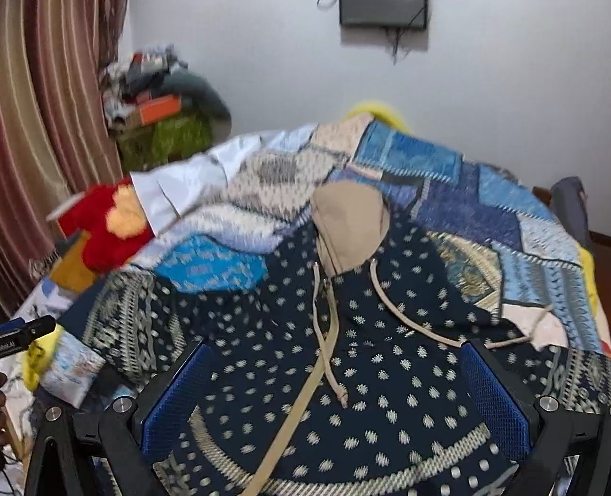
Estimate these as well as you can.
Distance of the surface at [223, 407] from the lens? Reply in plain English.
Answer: As far as I can tell, the surface at [223, 407] is 0.281 m from the camera.
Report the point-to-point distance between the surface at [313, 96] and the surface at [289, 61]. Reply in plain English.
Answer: The segment joining the surface at [313, 96] and the surface at [289, 61] has a length of 0.241 m.
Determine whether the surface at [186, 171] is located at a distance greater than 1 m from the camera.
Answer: nope
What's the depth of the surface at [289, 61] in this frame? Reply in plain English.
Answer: The surface at [289, 61] is at a depth of 1.315 m.
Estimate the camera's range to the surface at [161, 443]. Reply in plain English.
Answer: In camera coordinates, the surface at [161, 443] has a depth of 0.065 m.
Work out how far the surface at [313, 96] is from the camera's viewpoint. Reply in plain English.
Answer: The surface at [313, 96] appears at a camera distance of 1.404 m.
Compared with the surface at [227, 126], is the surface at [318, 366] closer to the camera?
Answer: yep
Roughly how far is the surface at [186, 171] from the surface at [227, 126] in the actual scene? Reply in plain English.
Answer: Straight-line distance, the surface at [186, 171] to the surface at [227, 126]: 1.144 m.
